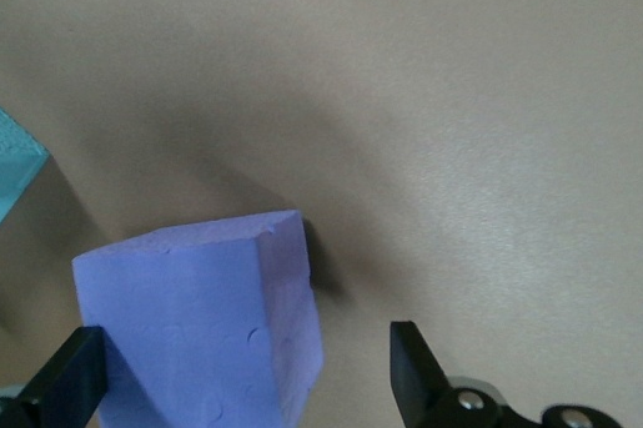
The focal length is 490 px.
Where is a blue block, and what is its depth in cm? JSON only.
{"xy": [205, 308], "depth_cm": 13.3}
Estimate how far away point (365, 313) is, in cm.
18.6
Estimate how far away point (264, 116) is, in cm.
19.0
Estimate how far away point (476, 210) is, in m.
0.180
